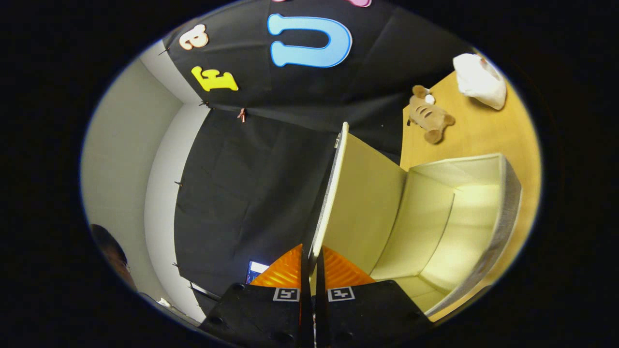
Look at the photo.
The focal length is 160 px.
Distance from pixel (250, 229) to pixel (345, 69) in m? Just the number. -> 1.13
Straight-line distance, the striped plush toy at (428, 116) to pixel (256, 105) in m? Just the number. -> 1.08
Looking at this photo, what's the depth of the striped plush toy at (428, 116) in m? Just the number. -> 0.34
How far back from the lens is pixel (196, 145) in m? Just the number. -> 1.03
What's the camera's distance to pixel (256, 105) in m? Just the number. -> 0.99
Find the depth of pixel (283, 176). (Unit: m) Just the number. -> 0.97
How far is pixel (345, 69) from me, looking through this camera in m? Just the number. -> 0.49
